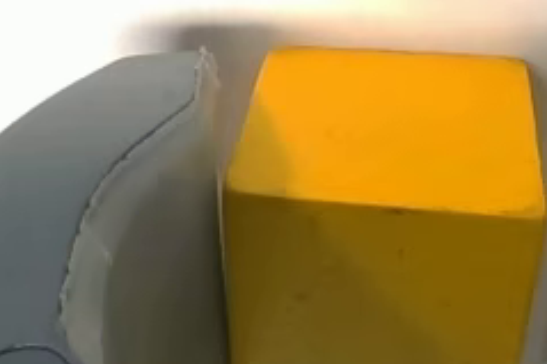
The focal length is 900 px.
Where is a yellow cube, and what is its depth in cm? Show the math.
Position in the image: (390, 220)
Opposite edges: (224, 222), (544, 238)
Size in pixels = √((544 - 224)² + (238 - 222)²) = 320 px
Actual size ≈ 3.9 cm
Distance = focal length × actual size / size in pixels = 900 × 3.9 / 320 = 11.0 cm
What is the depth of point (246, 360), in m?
0.126
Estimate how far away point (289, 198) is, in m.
0.111
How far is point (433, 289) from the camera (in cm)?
11.3
